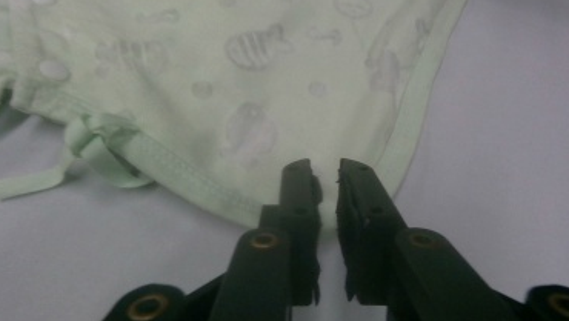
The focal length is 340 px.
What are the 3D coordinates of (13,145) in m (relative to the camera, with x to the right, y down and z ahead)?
(-0.099, -0.006, 0.123)

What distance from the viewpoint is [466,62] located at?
0.166 meters

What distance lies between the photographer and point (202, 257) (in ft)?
0.364

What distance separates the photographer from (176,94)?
0.438 feet

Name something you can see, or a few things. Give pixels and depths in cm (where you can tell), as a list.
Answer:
- shirt [260, 76]: 14.5 cm
- tie ribbon [82, 146]

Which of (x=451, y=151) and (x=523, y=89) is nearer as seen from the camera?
(x=451, y=151)

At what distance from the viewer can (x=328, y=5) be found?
0.173 meters

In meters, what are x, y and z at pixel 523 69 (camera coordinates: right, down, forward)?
(0.123, -0.047, 0.169)

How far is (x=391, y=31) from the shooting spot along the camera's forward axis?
16.9 cm

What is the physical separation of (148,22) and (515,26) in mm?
194

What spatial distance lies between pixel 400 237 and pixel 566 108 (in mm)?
151

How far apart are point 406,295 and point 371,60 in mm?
121

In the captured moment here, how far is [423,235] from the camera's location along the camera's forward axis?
70 millimetres

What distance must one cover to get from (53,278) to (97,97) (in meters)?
0.066

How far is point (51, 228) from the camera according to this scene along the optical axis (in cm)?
11.1

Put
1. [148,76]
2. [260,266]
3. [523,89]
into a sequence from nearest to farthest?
[260,266] → [148,76] → [523,89]

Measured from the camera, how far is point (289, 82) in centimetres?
14.6

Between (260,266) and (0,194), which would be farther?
(0,194)
